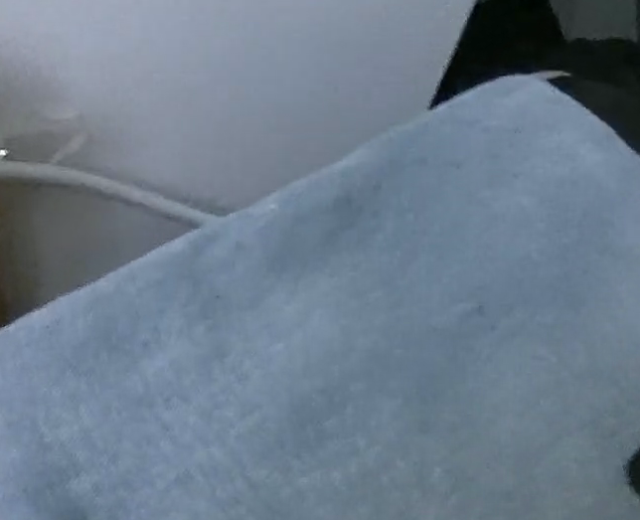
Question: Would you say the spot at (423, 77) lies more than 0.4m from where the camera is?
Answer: Nope

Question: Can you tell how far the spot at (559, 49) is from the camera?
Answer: Maybe 46.6cm.

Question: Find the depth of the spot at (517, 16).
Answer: 46.5cm from the camera.

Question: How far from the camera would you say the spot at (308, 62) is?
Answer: Around 24.5cm.

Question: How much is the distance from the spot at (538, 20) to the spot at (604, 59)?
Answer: They're about 5.1cm apart.

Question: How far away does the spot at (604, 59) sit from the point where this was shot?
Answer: Its depth is about 46.1cm.

